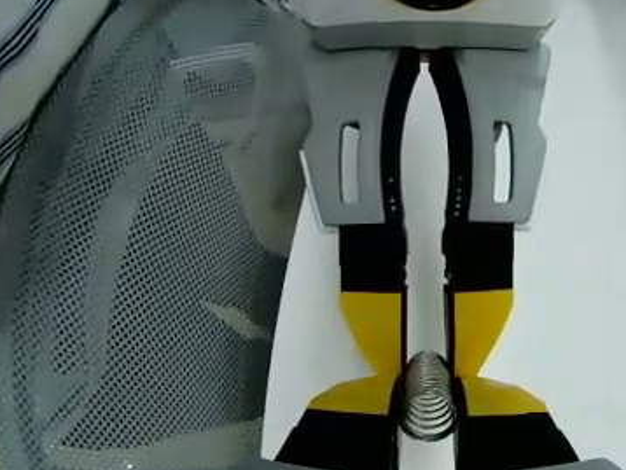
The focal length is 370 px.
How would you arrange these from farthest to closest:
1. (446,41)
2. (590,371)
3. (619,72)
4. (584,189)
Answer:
(619,72)
(584,189)
(590,371)
(446,41)

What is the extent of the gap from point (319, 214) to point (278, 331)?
0.492 ft

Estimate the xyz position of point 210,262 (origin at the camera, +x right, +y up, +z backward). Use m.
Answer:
(-0.075, -0.020, -0.260)

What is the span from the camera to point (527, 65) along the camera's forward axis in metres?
0.095

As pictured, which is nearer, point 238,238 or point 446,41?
point 446,41

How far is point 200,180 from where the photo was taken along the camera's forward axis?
0.844 feet

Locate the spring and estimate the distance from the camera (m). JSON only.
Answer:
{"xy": [431, 397], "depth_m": 0.101}

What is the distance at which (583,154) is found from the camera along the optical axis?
23.6 centimetres

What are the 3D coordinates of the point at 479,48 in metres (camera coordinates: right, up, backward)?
(0.049, 0.059, -0.096)

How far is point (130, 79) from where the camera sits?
0.212 m

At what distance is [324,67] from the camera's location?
0.373 feet

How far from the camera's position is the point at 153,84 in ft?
0.740

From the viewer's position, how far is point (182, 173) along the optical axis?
247 millimetres

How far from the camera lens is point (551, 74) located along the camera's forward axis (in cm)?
27.1

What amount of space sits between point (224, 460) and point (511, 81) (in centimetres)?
28.1

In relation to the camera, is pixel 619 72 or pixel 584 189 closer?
pixel 584 189

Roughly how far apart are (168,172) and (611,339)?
0.325 m

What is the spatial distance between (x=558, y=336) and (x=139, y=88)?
1.071 ft
